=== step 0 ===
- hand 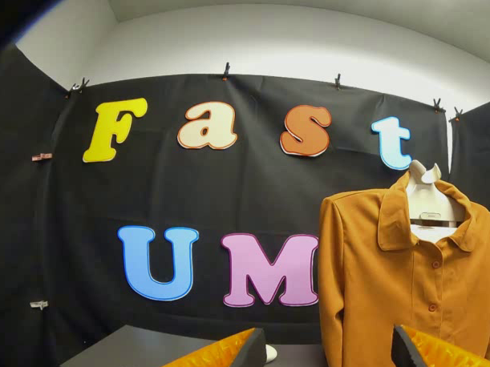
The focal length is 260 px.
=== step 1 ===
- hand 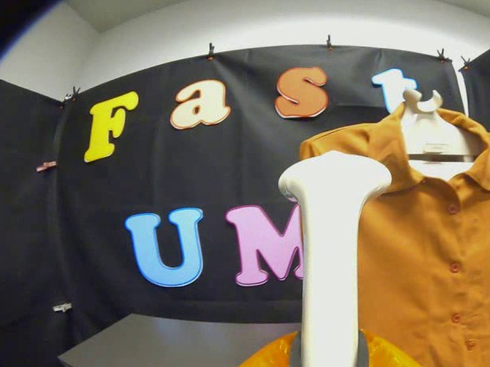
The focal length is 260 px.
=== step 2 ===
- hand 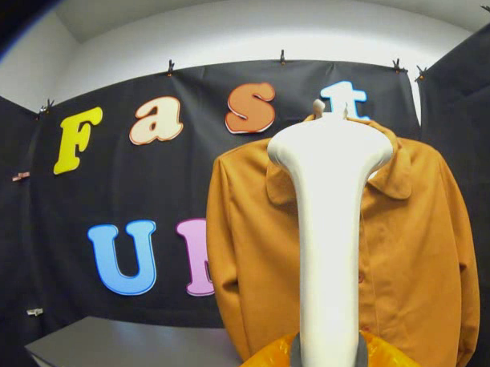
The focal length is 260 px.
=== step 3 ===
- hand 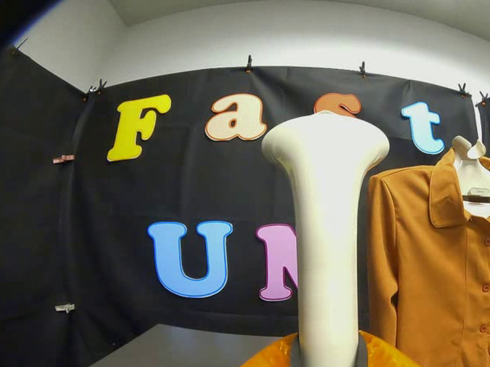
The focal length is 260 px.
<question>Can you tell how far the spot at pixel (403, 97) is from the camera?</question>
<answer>Estimated at 988 millimeters.</answer>
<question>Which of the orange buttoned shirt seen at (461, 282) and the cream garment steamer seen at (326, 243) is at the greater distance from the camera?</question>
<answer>The orange buttoned shirt is deeper.</answer>
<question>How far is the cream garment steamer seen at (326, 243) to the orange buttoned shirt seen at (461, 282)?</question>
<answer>Best guess: 391 millimeters.</answer>
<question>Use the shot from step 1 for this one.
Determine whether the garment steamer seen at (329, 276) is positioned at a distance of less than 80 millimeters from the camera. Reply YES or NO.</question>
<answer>NO.</answer>
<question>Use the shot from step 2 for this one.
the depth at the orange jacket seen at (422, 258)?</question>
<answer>Estimated at 317 millimeters.</answer>
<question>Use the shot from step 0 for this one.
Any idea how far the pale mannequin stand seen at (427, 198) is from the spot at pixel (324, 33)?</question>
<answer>Approximately 1315 millimeters.</answer>
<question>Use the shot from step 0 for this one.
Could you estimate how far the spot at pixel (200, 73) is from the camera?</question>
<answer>That's 1135 millimeters.</answer>
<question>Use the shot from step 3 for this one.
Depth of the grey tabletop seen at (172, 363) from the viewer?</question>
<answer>That's 378 millimeters.</answer>
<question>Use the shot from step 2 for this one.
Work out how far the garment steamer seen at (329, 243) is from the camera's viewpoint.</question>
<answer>I'd say 112 millimeters.</answer>
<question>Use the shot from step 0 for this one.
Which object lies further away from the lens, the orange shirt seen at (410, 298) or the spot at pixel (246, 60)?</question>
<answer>It would be the spot at pixel (246, 60).</answer>
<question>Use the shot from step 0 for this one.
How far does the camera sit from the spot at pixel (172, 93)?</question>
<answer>Looks like 1089 millimeters.</answer>
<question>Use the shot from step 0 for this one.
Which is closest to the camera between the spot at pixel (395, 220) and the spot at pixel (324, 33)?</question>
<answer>The nearer one is the spot at pixel (395, 220).</answer>
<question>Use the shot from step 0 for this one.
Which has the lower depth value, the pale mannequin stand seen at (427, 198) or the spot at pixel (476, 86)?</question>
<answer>That's the pale mannequin stand seen at (427, 198).</answer>
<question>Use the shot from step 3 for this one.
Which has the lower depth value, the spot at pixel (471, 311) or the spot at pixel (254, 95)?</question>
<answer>The spot at pixel (471, 311), I think.</answer>
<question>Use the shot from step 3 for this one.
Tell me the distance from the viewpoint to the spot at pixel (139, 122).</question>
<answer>Roughly 1082 millimeters.</answer>
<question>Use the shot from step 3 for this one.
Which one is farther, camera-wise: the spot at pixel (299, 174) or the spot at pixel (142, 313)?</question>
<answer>The spot at pixel (142, 313) is the more distant one.</answer>
